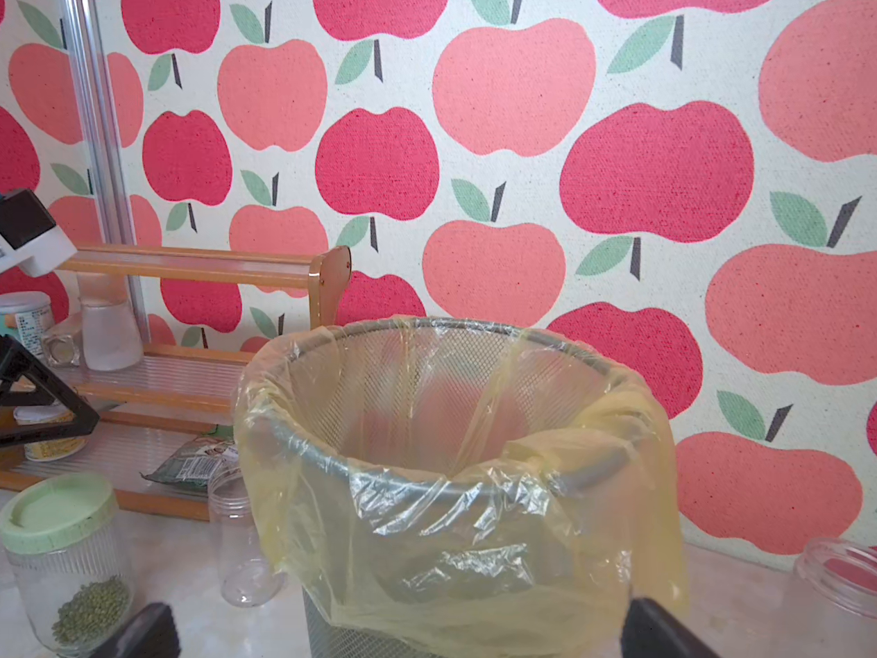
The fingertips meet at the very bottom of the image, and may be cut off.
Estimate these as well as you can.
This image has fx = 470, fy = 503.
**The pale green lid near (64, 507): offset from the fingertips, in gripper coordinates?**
Left: 27.5 cm, down: 18.2 cm, forward: 22.9 cm.

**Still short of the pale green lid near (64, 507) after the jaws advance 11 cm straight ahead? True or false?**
True.

